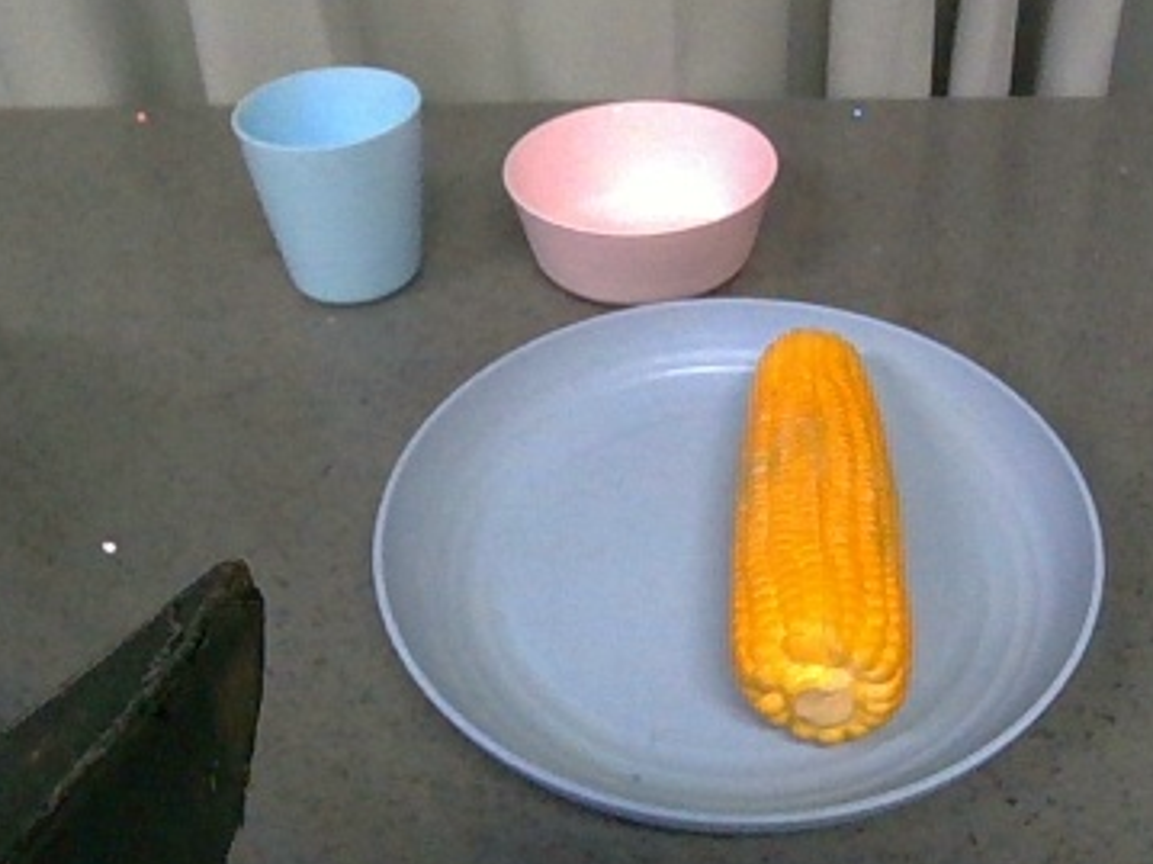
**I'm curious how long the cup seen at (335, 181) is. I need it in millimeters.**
about 102 millimeters

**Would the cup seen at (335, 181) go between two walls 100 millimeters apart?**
yes

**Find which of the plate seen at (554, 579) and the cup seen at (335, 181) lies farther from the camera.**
the cup

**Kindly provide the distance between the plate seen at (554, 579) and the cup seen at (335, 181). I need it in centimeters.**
about 19.4 centimeters

